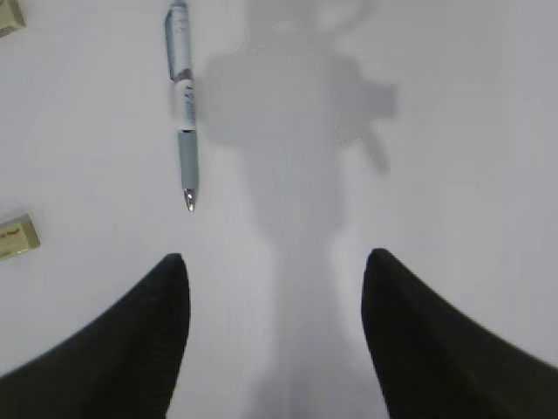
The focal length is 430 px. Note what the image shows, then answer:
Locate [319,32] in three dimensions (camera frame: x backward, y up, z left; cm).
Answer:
(-27.9, 10.4, -2.5)

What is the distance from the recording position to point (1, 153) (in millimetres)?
300

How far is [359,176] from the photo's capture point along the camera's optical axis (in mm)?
284

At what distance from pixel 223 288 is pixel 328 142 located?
0.123 m

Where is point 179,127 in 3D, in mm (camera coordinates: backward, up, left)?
(-283, 44, 67)

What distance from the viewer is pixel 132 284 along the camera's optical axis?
30.2cm

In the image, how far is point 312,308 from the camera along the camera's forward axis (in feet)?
0.965

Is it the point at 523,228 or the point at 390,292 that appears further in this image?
the point at 523,228

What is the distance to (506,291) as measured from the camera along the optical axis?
0.285 meters

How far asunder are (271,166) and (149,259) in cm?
10.7

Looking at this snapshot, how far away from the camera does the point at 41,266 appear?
12.01 inches

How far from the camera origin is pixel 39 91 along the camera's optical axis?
0.966 feet

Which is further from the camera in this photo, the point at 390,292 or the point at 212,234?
the point at 212,234

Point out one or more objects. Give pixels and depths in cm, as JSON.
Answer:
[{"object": "blue pen", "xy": [181, 105], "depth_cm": 28.1}]

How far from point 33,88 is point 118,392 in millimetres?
284

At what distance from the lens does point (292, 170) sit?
0.287 m

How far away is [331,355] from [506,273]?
0.128m

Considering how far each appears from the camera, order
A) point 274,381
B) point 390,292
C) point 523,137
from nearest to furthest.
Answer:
point 390,292 → point 523,137 → point 274,381
